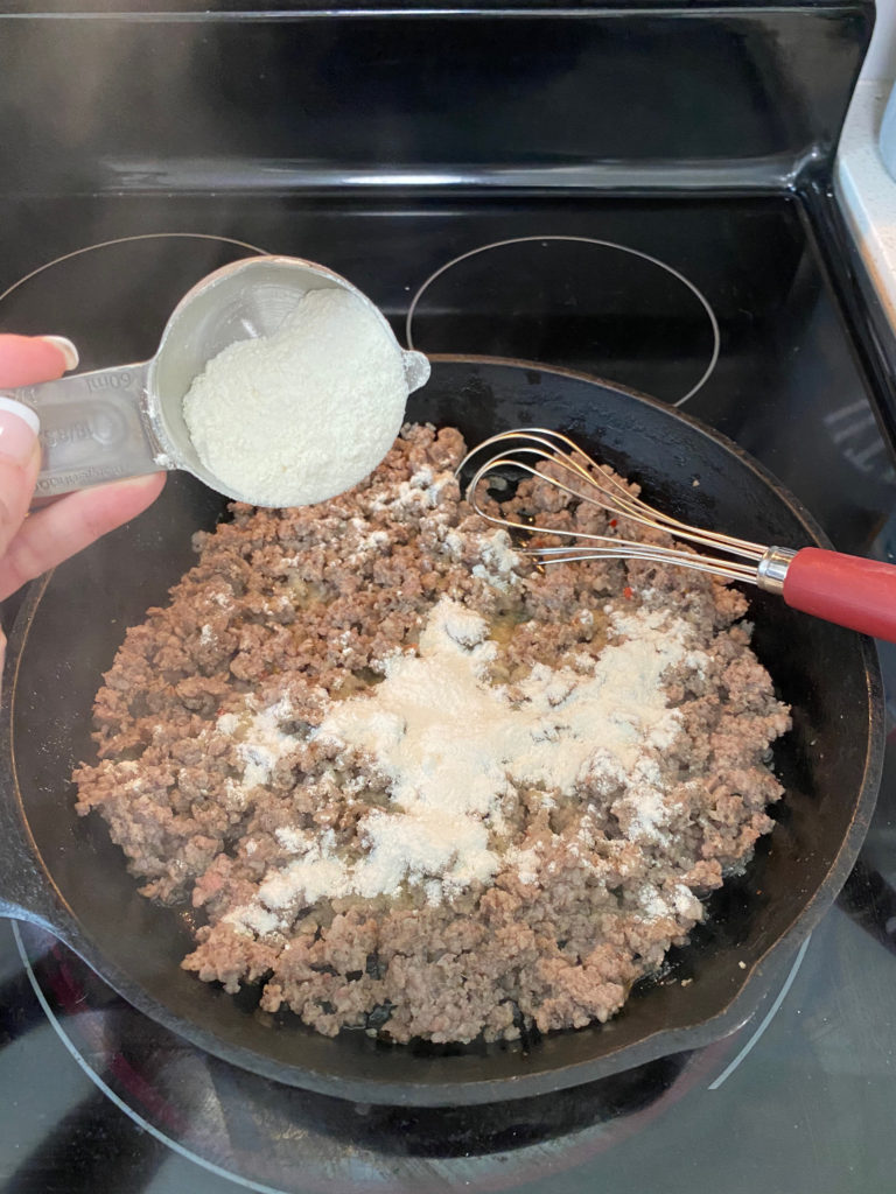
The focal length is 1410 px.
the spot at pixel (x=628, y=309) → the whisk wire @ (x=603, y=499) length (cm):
10
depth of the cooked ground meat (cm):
44
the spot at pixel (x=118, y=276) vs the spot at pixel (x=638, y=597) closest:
spot at pixel (x=638, y=597)
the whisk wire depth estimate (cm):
50
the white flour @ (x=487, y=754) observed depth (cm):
45
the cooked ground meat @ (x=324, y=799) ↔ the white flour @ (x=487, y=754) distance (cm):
5
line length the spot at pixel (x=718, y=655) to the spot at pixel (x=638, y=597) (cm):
4
